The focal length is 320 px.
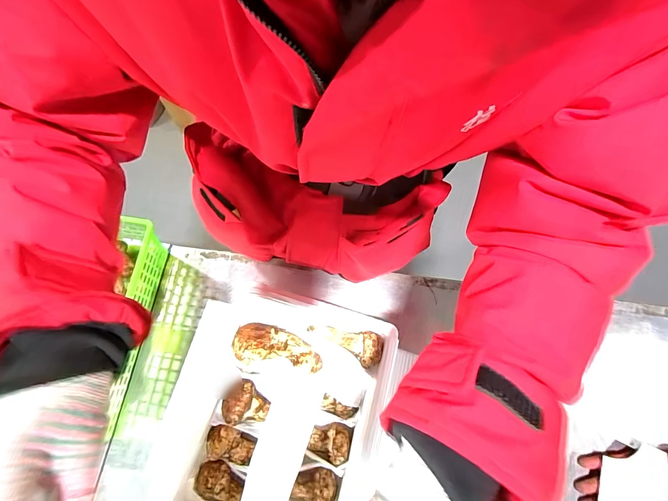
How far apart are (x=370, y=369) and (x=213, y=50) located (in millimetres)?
389

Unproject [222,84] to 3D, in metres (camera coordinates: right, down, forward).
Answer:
(-0.065, -0.097, 0.185)

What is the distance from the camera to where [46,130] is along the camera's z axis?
0.828ft

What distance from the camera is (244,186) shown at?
15.02 inches

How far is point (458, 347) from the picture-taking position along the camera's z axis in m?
0.223

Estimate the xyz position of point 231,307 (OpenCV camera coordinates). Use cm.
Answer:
(-18.2, 10.1, 57.1)

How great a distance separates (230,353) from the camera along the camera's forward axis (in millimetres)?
555

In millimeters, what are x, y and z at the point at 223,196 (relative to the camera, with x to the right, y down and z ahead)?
(-140, -68, 405)

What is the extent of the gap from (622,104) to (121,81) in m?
0.336

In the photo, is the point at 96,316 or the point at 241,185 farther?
the point at 241,185

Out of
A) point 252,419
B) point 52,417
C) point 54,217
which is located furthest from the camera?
point 252,419

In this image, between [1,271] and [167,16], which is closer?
[167,16]

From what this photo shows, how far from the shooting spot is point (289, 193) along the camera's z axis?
0.379 metres

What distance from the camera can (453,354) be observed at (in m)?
0.220

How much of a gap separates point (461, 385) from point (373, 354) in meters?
0.229

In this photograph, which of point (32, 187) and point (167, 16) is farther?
point (32, 187)

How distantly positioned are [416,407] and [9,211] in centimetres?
31.1

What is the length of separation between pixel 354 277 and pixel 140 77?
1.187 ft

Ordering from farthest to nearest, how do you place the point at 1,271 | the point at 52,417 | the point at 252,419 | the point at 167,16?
the point at 252,419 > the point at 1,271 > the point at 52,417 > the point at 167,16

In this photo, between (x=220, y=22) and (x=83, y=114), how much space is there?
0.583 ft

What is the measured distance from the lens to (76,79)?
221 millimetres

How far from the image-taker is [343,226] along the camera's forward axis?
0.406m

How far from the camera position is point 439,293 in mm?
576
